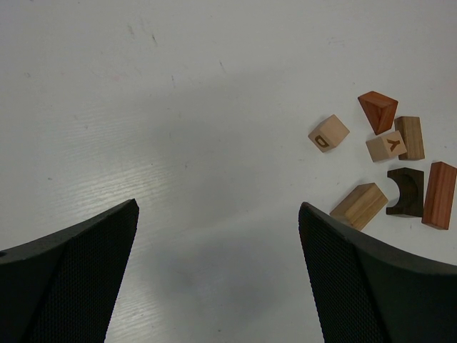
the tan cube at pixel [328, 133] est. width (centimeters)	4.0
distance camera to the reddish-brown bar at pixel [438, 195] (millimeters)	374
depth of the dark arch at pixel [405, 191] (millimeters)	367
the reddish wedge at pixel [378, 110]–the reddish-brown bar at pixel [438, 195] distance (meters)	0.143
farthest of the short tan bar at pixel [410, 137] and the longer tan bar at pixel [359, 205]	short tan bar
